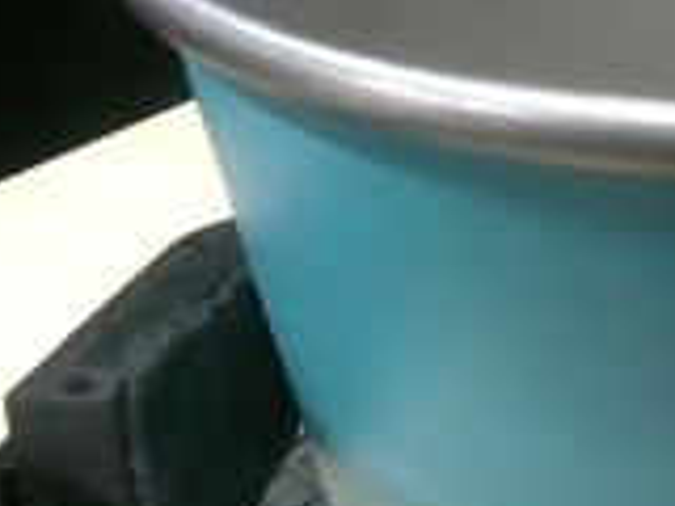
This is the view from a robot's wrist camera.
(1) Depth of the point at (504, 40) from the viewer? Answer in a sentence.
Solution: The point at (504, 40) lies at roughly 109 mm from the camera.
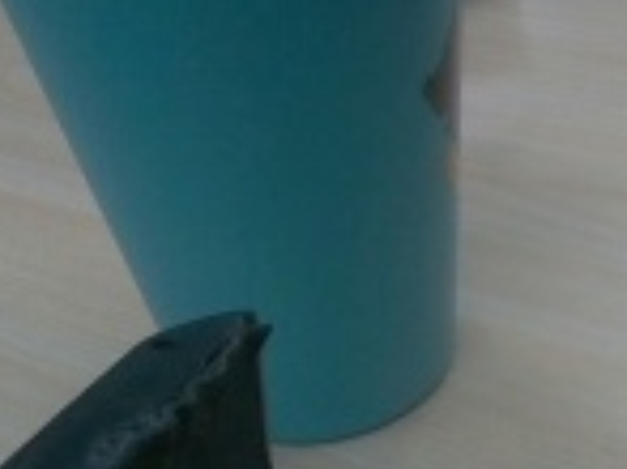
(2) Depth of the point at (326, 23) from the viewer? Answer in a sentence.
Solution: The point at (326, 23) lies at roughly 141 mm from the camera.
